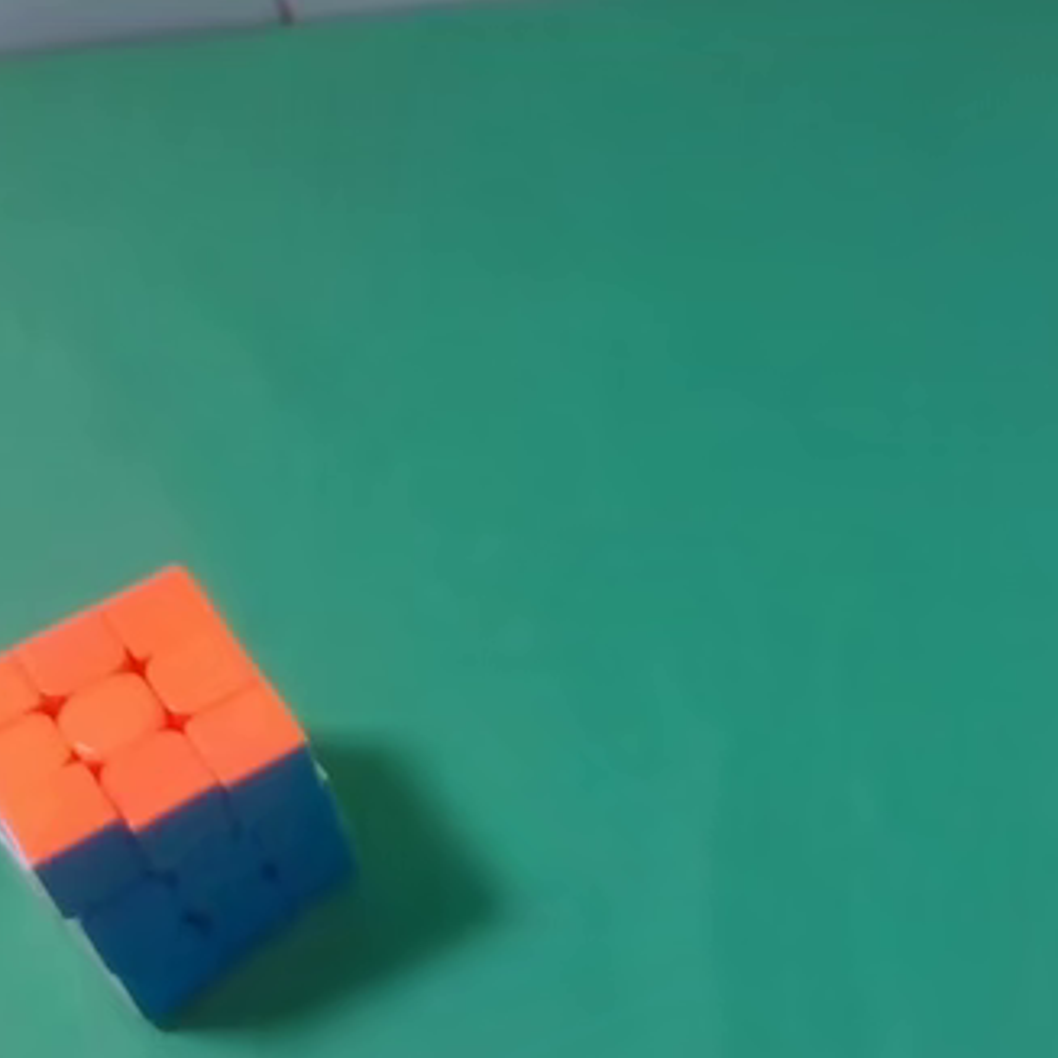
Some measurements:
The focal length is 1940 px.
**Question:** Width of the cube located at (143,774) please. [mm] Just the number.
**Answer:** 56

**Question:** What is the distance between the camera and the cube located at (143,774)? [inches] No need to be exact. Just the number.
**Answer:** 15

